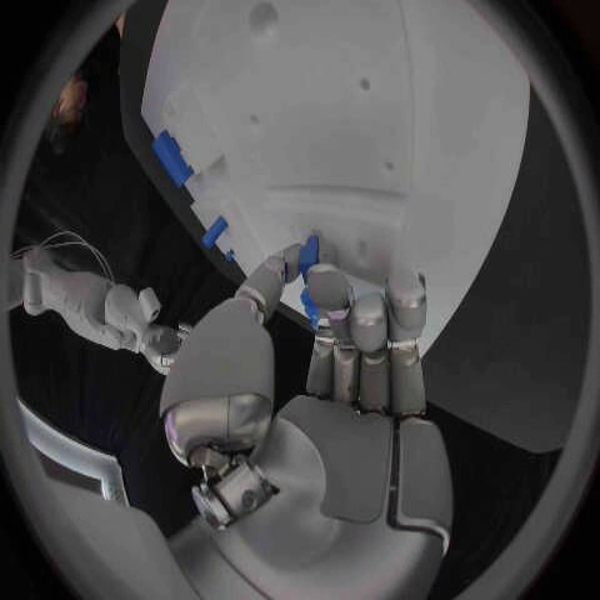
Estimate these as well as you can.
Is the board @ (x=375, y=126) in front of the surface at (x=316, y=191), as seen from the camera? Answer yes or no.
yes
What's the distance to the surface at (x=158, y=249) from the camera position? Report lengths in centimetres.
around 79.6 centimetres
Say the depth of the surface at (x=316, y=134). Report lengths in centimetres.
around 7.1 centimetres
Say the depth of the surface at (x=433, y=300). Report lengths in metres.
around 0.109 metres
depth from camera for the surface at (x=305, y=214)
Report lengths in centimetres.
around 12.0 centimetres
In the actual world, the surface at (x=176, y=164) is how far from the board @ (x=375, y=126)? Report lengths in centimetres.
around 21.4 centimetres
